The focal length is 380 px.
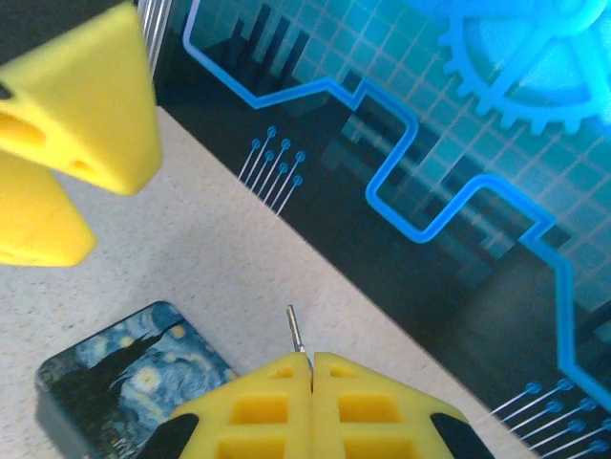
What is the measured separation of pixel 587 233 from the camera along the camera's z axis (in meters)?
0.479

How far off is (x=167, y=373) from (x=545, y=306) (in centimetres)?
50.5

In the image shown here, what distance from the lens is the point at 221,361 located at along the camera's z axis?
14.26 inches

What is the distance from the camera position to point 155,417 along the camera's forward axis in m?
0.300

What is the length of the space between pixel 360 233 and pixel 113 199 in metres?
0.395

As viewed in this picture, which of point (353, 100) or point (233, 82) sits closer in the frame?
point (353, 100)

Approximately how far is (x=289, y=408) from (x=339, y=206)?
0.595 meters

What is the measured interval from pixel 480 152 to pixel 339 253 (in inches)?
11.25

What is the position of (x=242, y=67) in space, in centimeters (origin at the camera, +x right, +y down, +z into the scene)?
(-11.9, -30.3, 68.0)

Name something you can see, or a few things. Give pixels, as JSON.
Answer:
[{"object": "key", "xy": [295, 330]}]

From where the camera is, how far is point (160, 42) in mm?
760

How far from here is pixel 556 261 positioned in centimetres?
50.6

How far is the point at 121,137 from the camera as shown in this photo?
0.085 meters

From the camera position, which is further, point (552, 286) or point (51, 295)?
point (552, 286)

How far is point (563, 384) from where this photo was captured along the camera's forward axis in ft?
1.781

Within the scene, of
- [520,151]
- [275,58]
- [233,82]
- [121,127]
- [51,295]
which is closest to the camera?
[121,127]

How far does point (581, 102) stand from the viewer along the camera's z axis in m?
0.447

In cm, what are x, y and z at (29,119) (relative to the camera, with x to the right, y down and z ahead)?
(-5.2, -2.1, 6.9)
